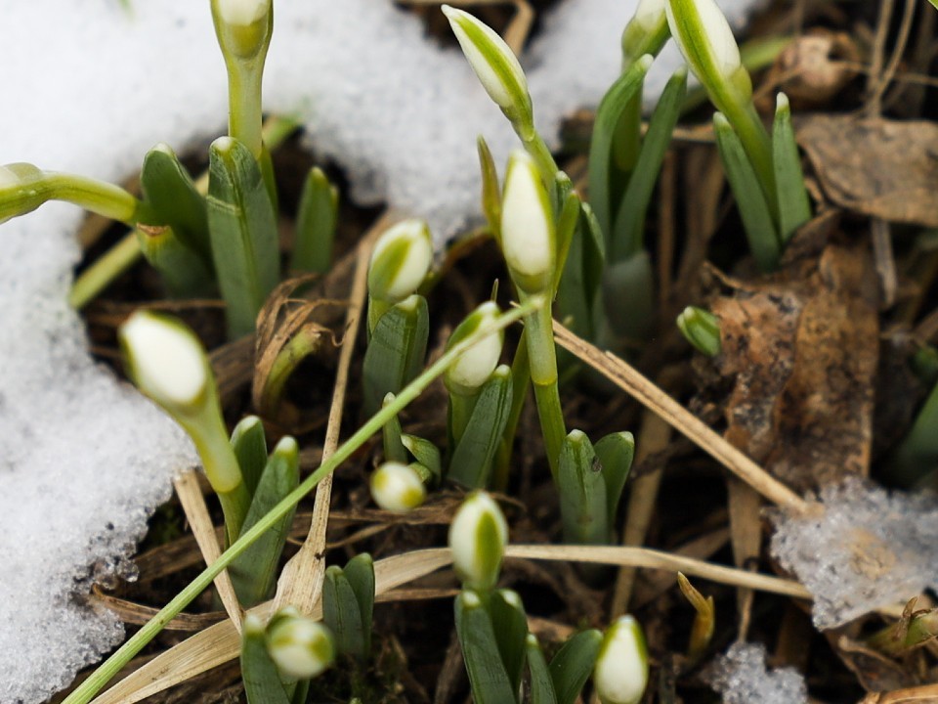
How wide is the green leaf located at (x=241, y=233) from the gripper's point of view?
Answer: Close to 1.0 cm.
Could you tell me whether the brown dried leaf located at (x=804, y=368) would fit into a gap 4.2 cm wide? (Y/N)
Answer: Y
The length of the green leaf located at (x=241, y=233) is what?
Answer: Approximately 2.9 cm.
How wide is the emerging sprout located at (x=528, y=226) from the gripper's point of view?
Answer: 0.7 cm or so.
distance from the green leaf located at (x=241, y=233) to the brown dried leaf located at (x=804, y=368)?
Answer: 9.2 cm or so.
For this image, determine the depth of the brown dried leaf located at (x=804, y=368).
Answer: 24.2 cm.
